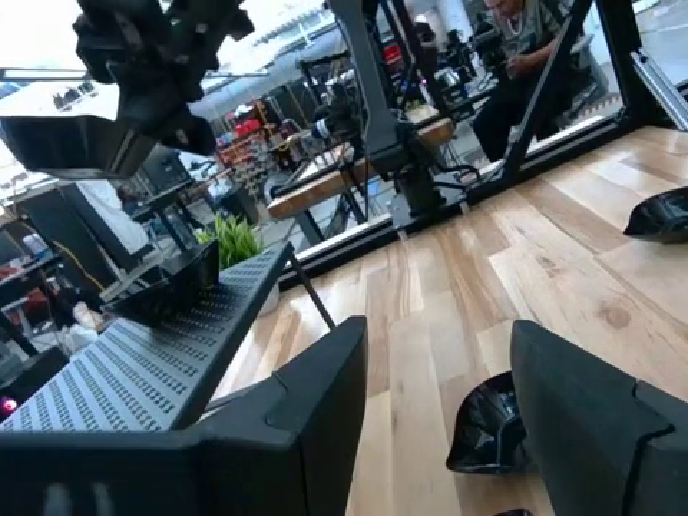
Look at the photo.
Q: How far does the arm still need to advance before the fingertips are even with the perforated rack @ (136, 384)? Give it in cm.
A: around 17.9 centimeters
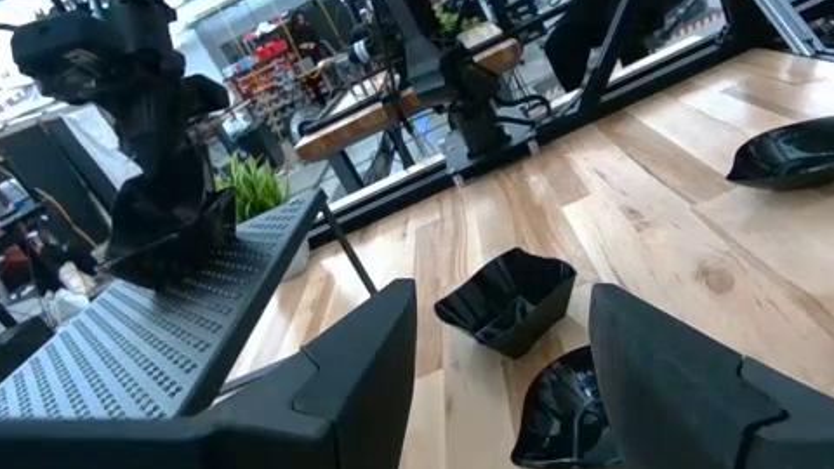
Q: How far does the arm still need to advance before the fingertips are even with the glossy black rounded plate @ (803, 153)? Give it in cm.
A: around 31.1 centimeters
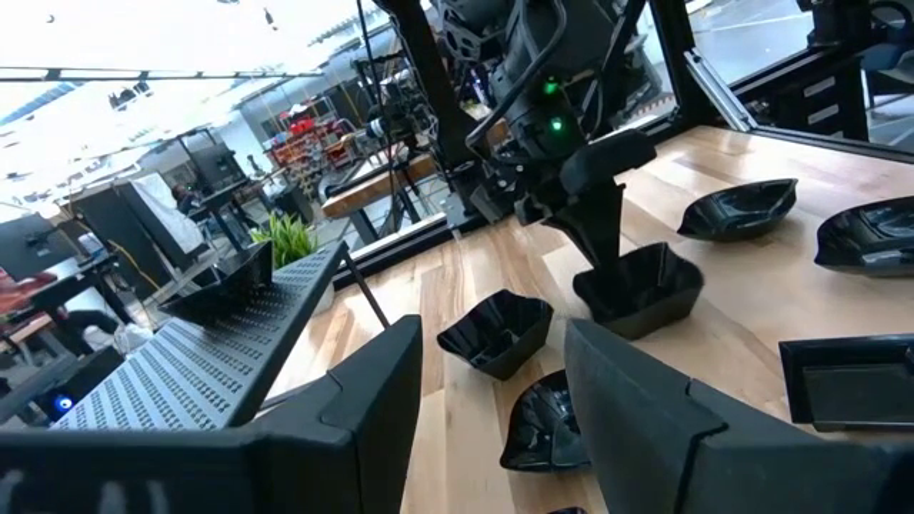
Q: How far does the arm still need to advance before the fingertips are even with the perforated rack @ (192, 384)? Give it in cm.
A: around 17.7 centimeters
